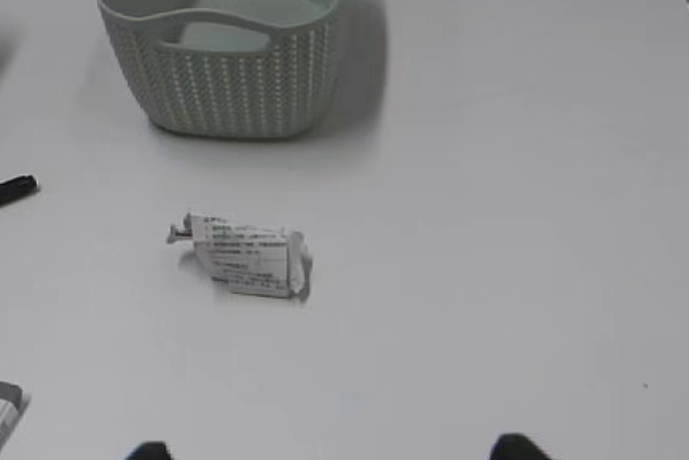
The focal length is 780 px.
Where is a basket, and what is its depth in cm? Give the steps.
Pixel: (230, 55)
Edge pixels: (118, 61), (338, 61)
Size in pixels = 338 - 118 = 220 px
Physical size ≈ 13.6 cm
Depth = focal length * physical size / size in pixels = 780 * 13.6 / 220 = 48.2 cm
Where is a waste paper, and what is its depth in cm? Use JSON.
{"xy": [246, 254], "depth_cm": 42.4}
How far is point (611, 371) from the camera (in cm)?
41.7
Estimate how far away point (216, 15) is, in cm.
45.2
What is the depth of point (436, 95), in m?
0.562
